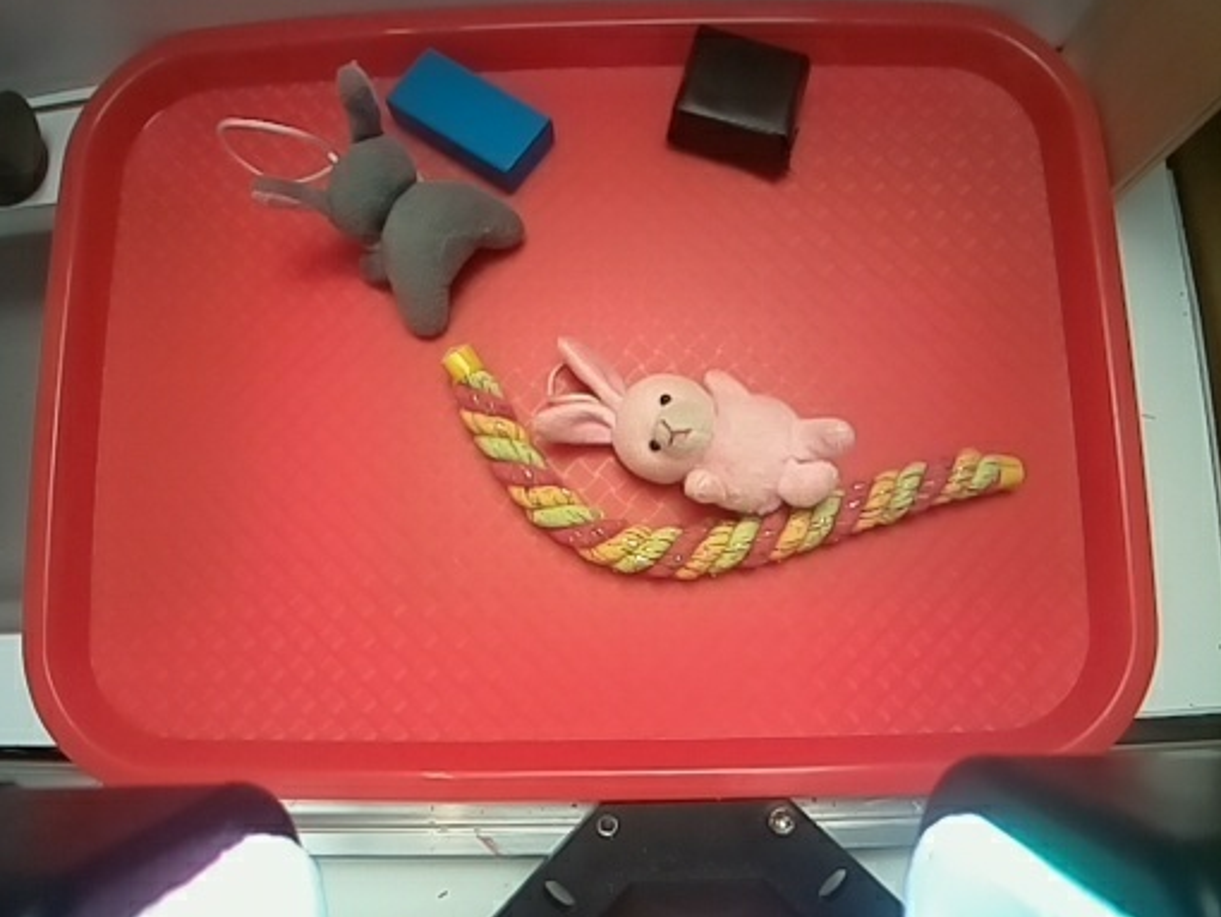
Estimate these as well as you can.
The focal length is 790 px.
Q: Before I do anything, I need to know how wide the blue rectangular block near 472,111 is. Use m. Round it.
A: Roughly 0.04 m
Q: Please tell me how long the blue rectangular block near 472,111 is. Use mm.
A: Roughly 68 mm
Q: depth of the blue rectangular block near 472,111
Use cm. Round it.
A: Roughly 32 cm
